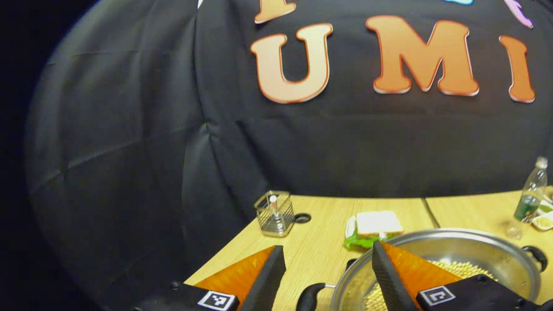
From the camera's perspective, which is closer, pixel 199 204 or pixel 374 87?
pixel 374 87

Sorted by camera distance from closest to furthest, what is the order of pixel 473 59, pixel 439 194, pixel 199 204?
pixel 473 59 → pixel 439 194 → pixel 199 204

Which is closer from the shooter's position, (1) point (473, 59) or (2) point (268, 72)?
(1) point (473, 59)

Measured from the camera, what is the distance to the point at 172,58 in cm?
63.2

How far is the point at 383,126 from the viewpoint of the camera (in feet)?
1.773

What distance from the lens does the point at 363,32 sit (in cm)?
47.6

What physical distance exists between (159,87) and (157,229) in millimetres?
541

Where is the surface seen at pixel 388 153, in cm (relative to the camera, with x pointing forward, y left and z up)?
(55.7, -34.7, 0.6)

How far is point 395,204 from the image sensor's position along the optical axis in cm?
52.1

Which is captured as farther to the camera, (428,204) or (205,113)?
(205,113)

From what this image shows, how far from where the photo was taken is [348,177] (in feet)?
2.142

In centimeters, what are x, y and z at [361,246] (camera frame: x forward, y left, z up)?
(38.7, -18.5, -24.1)

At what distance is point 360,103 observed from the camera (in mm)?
556

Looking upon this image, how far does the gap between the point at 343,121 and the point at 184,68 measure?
667 mm

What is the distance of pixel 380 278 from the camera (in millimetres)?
93

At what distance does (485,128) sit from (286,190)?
0.793m

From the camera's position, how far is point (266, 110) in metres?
0.733

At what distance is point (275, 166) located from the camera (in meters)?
0.796

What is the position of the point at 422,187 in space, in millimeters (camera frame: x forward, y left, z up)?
(527, -474, -124)

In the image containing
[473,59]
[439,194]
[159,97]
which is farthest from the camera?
[159,97]

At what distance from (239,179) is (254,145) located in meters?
0.176

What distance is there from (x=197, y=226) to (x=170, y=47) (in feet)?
2.601

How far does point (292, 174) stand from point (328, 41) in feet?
1.843
